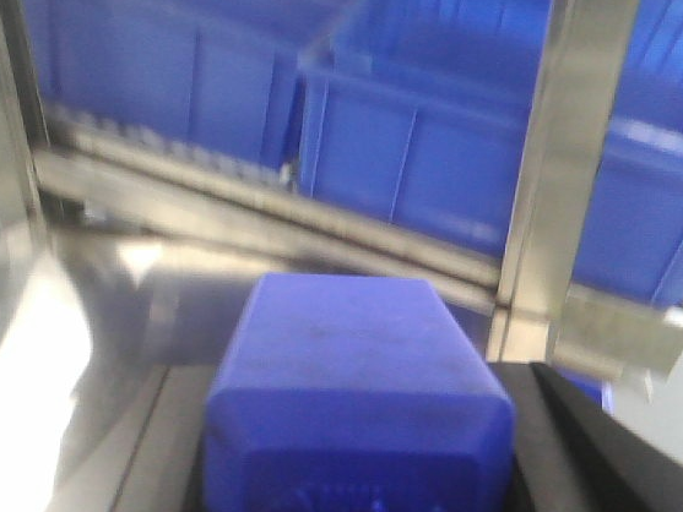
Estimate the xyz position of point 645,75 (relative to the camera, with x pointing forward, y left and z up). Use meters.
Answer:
(0.807, -0.407, 0.243)

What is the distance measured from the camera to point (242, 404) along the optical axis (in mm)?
80

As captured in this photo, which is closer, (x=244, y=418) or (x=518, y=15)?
(x=244, y=418)

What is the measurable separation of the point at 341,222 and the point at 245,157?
18.0cm

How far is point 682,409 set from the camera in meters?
1.595

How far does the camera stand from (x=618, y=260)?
61.6cm

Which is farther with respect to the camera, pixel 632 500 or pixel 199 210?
pixel 199 210

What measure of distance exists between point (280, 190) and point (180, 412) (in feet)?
1.966

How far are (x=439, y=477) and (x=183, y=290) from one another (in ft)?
1.806

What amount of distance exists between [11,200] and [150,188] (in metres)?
0.188

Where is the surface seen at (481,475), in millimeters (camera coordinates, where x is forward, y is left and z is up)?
(80, -18, -29)

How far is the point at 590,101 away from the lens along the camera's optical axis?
19.20 inches

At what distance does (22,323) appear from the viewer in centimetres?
54.1

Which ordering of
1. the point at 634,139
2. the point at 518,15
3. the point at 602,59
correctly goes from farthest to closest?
the point at 518,15 → the point at 634,139 → the point at 602,59

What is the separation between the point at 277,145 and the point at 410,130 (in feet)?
0.648

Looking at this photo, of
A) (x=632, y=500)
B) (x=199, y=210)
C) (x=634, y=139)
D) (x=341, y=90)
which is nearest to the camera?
(x=632, y=500)

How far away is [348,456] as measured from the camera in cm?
7.8

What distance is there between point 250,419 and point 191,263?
0.588 m

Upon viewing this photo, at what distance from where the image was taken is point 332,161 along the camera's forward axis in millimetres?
668

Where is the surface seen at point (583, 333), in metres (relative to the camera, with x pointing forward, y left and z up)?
(0.634, -0.251, -0.081)

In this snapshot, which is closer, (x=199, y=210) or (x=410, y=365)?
(x=410, y=365)

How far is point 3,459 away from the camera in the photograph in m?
0.413

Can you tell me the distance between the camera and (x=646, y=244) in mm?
601
